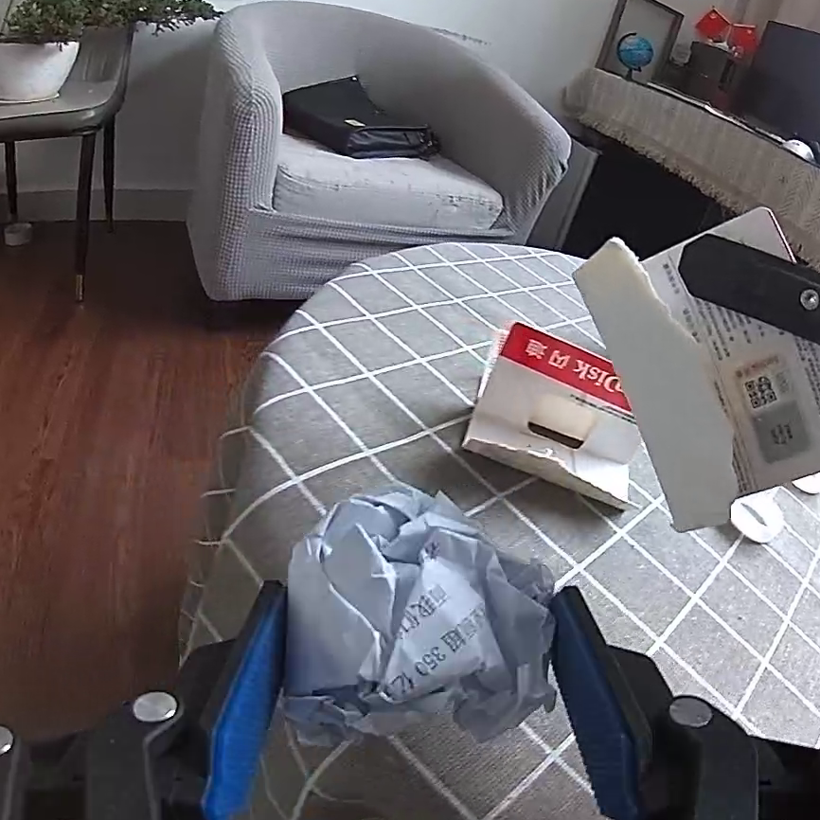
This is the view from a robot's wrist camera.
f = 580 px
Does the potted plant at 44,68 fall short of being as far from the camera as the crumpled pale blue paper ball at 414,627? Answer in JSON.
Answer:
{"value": "no"}
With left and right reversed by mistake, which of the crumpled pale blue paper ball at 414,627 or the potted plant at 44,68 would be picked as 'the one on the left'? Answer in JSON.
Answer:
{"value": "the crumpled pale blue paper ball"}
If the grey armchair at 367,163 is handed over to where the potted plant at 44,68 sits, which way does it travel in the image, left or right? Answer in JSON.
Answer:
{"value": "left"}
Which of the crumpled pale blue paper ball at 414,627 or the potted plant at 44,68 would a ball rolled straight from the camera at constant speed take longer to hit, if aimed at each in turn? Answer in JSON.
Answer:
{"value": "the potted plant"}
